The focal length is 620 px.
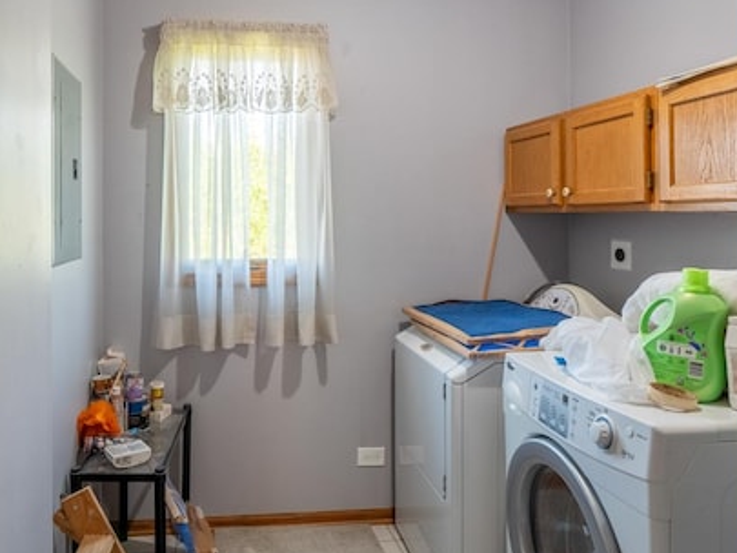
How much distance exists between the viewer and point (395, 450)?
9.76 feet

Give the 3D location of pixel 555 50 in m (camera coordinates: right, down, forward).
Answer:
(0.94, -1.14, 3.01)

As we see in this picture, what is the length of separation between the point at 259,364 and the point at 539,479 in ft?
4.71

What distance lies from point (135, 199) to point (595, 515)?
2176mm

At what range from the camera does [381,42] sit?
9.35 feet

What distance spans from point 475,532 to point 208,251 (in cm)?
153

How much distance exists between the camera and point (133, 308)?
2.76 meters

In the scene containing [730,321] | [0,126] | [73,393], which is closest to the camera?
[0,126]

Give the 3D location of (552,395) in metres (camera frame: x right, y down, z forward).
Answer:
(0.50, 0.32, 1.74)

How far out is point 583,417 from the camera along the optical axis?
1.58 meters

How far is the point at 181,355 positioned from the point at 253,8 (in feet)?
5.33

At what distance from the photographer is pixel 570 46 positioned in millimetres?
3016

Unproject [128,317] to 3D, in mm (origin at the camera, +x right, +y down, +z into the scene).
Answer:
(-1081, 179, 2757)

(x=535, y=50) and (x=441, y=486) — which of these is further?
(x=535, y=50)

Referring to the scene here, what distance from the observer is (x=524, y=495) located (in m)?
1.91

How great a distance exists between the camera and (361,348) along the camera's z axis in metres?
2.98

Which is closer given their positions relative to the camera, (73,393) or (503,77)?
(73,393)

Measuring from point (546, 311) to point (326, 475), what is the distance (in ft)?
4.20

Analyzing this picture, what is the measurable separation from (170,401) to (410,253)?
1.30m

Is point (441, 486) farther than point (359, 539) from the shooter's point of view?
No

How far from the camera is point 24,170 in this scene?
2.82 feet

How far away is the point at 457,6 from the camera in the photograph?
2.91 metres

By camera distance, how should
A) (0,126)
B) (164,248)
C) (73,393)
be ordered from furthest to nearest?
(164,248) > (73,393) > (0,126)
